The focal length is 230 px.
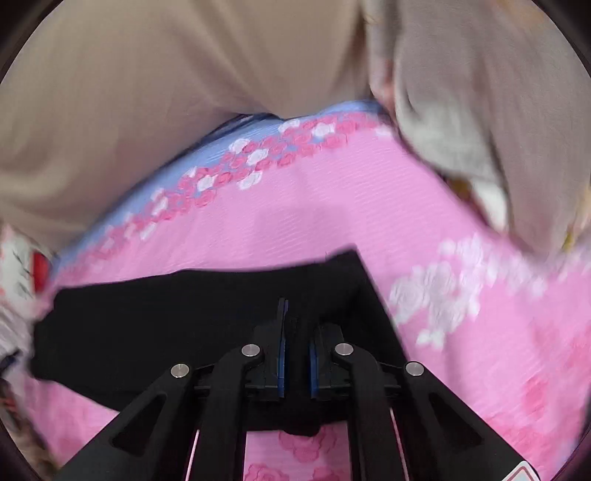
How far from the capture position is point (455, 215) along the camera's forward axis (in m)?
0.183

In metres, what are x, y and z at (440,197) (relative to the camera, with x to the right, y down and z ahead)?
(0.152, -0.057, 0.203)

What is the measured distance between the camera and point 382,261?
0.184m

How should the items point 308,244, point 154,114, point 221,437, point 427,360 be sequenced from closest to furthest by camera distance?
point 221,437 → point 427,360 → point 308,244 → point 154,114

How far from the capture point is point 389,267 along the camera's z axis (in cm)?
17.8

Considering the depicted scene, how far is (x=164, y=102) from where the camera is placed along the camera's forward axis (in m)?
0.293

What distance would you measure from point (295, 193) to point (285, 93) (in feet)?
0.767

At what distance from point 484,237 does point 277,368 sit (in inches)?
8.07

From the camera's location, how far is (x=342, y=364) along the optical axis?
0.073m

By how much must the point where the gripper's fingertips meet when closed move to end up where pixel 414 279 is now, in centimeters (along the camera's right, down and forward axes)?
(9.2, -1.3, 3.4)

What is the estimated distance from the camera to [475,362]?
10.8 centimetres

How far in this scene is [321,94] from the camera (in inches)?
14.13

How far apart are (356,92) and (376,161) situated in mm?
218

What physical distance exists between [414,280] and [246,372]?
0.147 metres

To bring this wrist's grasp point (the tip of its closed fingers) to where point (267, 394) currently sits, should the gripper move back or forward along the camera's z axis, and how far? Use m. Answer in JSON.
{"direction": "back", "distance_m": 0.065}

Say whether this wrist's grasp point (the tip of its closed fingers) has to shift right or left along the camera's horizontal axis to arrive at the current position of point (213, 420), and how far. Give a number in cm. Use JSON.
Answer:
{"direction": "left", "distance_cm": 2.4}

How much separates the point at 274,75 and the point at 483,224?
387 millimetres

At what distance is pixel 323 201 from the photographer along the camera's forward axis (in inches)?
9.92

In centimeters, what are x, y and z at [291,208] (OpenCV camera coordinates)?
(-0.6, -4.9, 26.3)

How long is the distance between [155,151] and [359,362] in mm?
492

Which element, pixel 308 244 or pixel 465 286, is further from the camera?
pixel 308 244

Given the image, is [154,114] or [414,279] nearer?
[414,279]

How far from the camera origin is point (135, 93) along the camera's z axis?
0.246 m

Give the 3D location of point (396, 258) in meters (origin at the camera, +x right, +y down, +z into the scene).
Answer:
(0.084, 0.007, 0.181)

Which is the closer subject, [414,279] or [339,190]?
[414,279]

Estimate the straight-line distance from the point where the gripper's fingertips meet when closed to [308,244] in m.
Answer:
0.104

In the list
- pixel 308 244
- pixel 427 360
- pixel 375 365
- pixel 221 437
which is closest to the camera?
pixel 221 437
